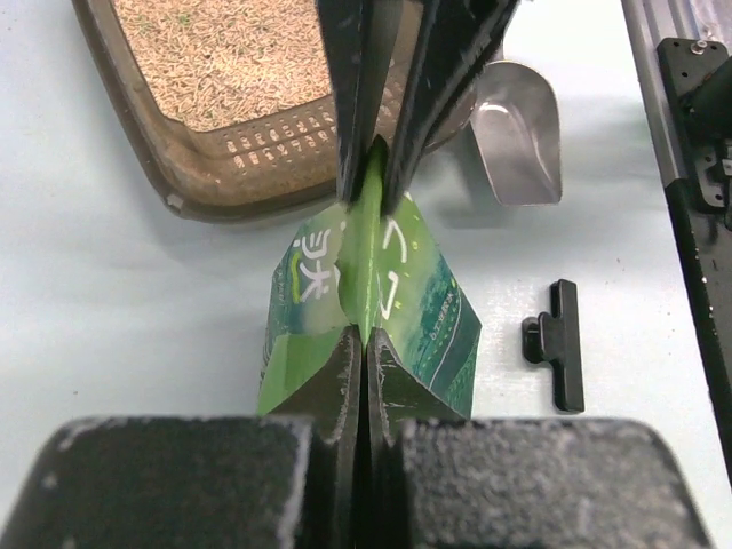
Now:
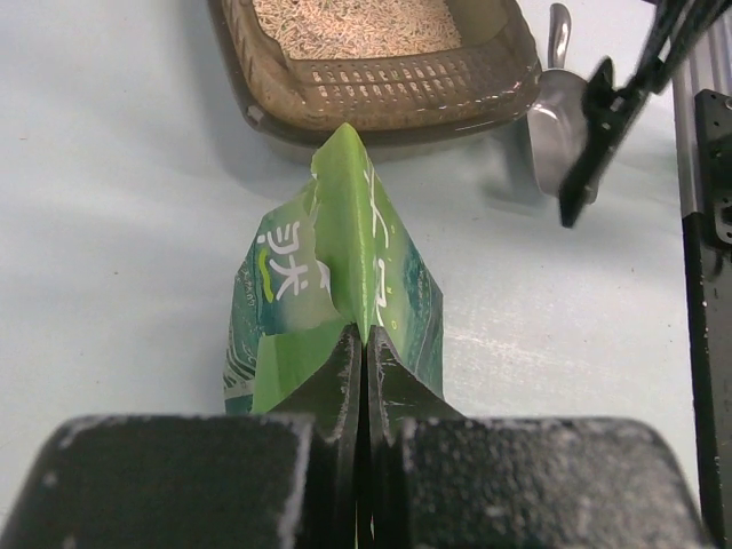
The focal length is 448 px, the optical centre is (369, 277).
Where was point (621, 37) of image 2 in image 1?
[564, 2]
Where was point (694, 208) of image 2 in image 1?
[676, 174]
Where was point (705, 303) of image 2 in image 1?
[704, 279]
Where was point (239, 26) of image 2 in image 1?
[138, 114]
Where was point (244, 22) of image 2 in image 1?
[142, 108]
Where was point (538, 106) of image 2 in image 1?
[484, 105]
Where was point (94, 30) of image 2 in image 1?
[10, 138]
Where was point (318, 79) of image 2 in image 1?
[233, 149]
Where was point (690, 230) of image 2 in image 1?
[675, 200]
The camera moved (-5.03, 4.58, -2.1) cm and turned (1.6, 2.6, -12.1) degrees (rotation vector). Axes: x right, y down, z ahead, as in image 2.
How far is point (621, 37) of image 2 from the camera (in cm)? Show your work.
Match in image 1: (564, 2)
Lens distortion: small
With the camera's turn undone = (564, 2) rotated by (-1.6, -2.6, 12.1) degrees = (587, 67)
Shift in x = 587 - 621 = -34 px
Pixels from centre = 587 - 369 = 218 px
Depth = (focal length * move right - pixels from centre * move ahead) / shift = (448 * (-5.03) - 218 * (-2.1)) / (-34) = (-2253.44 - (-457.8)) / (-34) = -1795.64 / (-34) = 52.8 cm
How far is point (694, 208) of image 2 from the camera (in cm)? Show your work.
Match in image 1: (676, 174)
Lens distortion: small
With the camera's turn undone = (676, 174) rotated by (-1.6, -2.6, 12.1) degrees = (659, 252)
Shift in y = 252 - 208 = 44 px
Pixels from centre = 252 - 277 = -25 px
Depth = (focal length * move down - pixels from centre * move ahead) / shift = (448 * 4.58 - (-25) * (-2.1)) / 44 = (2051.84 - 52.5) / 44 = 1999.34 / 44 = 45.4 cm
